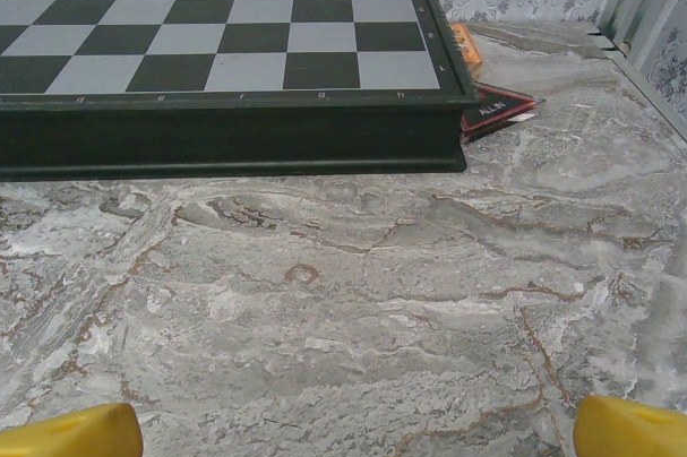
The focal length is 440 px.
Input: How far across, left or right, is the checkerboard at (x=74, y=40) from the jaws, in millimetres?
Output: The horizontal offset in the image from the tool tip to the checkerboard at (x=74, y=40) is 164 millimetres left.
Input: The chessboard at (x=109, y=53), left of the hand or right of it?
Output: To grasp the chessboard at (x=109, y=53), the jaws have to slide left.
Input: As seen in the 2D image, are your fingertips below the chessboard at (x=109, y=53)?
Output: Yes.
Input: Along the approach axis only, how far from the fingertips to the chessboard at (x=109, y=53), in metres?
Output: The along-axis distance from the fingertips to the chessboard at (x=109, y=53) works out to 0.204 metres.
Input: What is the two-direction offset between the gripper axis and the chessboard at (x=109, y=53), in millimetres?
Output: To line the gripper up with the chessboard at (x=109, y=53) in its own frame, it should move 138 millimetres left and 69 millimetres up.
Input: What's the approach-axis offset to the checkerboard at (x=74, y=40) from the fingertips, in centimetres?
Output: Measured along the approach axis, the fingertips are short of the checkerboard at (x=74, y=40) by 21.8 centimetres.
